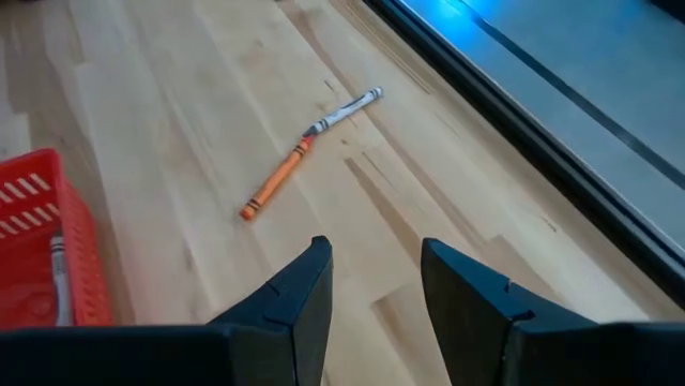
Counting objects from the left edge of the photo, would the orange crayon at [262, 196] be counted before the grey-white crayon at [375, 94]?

yes

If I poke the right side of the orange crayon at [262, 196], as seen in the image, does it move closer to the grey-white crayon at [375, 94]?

no

